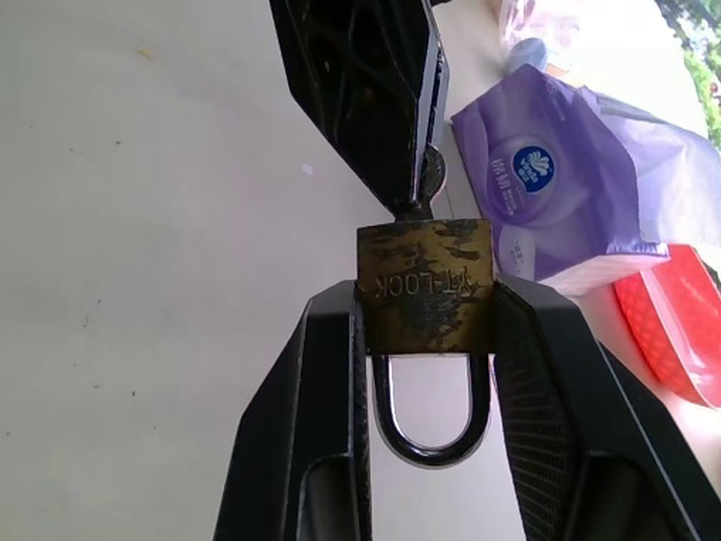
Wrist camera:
What distance separates the spot at pixel (525, 149) from the camera? Round it. Don't use digits. Thirty centimetres
Can you tell me whether the spot at pixel (19, 493) or the spot at pixel (699, 222) is closer to the camera? The spot at pixel (19, 493)
which of the spot at pixel (71, 489) and the spot at pixel (537, 6) does the camera see from farther away The spot at pixel (537, 6)
What is the direct line distance between the spot at pixel (699, 222) and the spot at pixel (537, 6)? Round it. Don't use digits. Nineteen centimetres
Is the spot at pixel (493, 23) set back farther from the camera than the spot at pixel (356, 331)? Reply YES or NO. YES
distance the spot at pixel (525, 149) and the spot at pixel (19, 493)
Round it. Don't use digits. Twenty-seven centimetres
What's the straight distance from the spot at pixel (493, 23) over to the spot at pixel (356, 331)? Round it. Don't use digits. Forty-two centimetres
